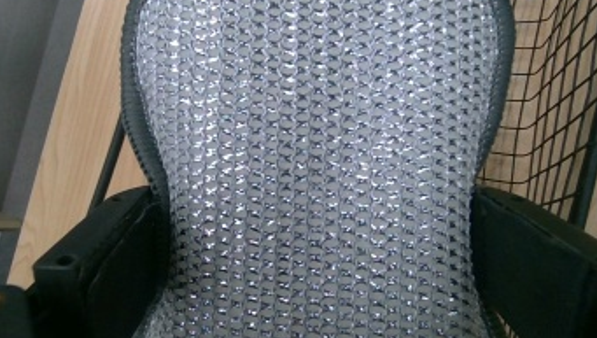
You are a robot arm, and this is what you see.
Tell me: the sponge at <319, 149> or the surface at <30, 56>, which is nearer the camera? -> The sponge at <319, 149> is closest.
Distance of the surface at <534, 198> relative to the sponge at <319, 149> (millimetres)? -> Around 147 mm, point to point.
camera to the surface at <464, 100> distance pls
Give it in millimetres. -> Estimated at 88 mm.
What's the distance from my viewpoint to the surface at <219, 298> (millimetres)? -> Around 82 mm.
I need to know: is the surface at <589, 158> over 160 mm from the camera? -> no
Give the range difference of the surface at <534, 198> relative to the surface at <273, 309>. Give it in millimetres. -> 104 mm farther.
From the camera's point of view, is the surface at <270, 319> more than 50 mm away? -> yes
